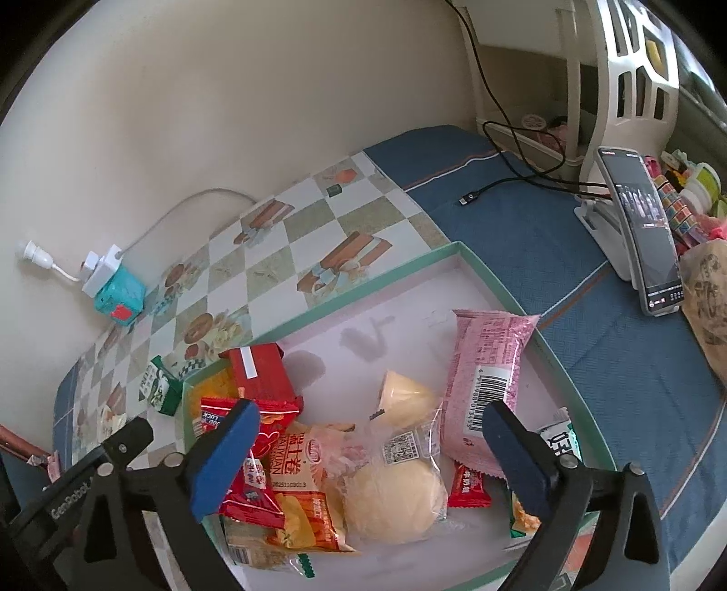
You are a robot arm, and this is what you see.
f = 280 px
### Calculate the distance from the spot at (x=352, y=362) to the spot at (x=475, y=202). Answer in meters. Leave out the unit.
0.222

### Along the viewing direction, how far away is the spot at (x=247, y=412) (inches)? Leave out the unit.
3.7

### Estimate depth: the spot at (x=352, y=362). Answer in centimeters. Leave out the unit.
22.3

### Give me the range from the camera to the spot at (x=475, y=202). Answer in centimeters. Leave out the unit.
28.0

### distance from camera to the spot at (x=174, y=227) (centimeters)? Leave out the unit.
37.7

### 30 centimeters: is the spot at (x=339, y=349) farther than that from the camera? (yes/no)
No

